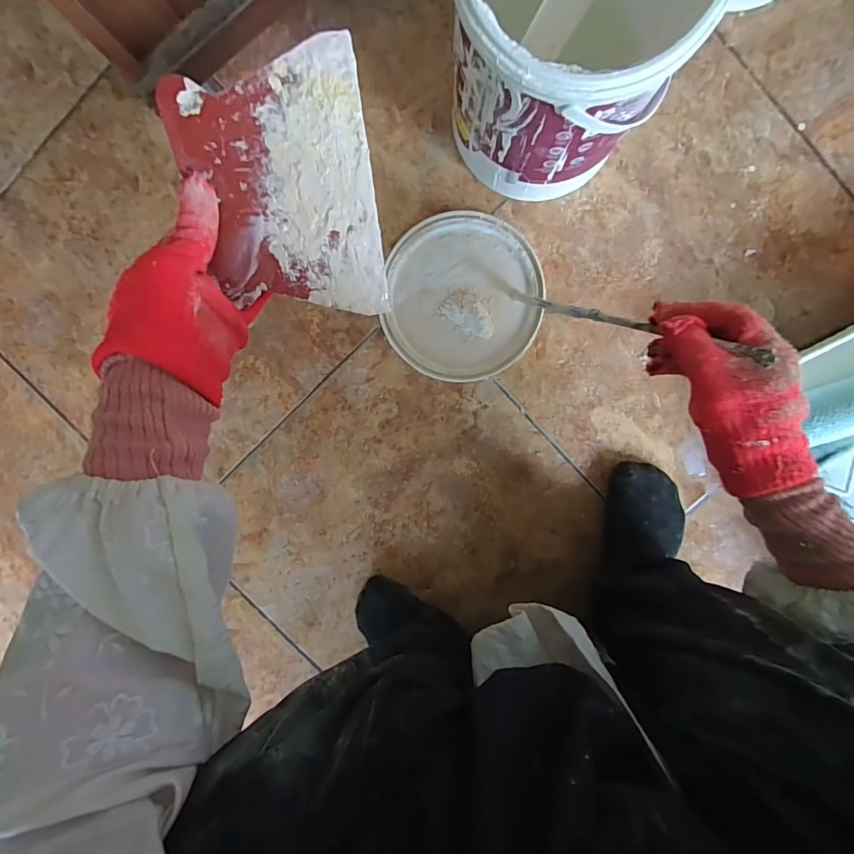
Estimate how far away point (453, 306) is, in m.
0.469
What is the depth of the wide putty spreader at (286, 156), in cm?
30.3
